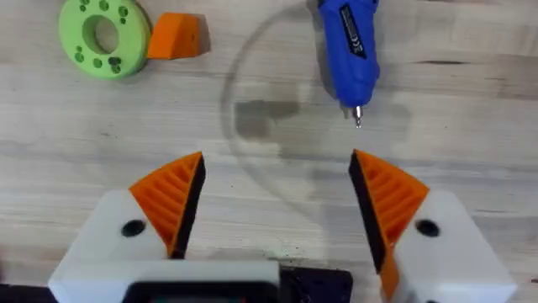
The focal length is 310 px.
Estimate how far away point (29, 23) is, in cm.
32.9
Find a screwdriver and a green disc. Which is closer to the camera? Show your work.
Screwdriver: pixel (346, 13), depth ≈ 27.7 cm
Green disc: pixel (113, 66), depth ≈ 32.0 cm
Compare the depths: 27.7 < 32.0
Answer: screwdriver
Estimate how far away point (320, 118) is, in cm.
35.1
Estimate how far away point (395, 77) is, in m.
0.334
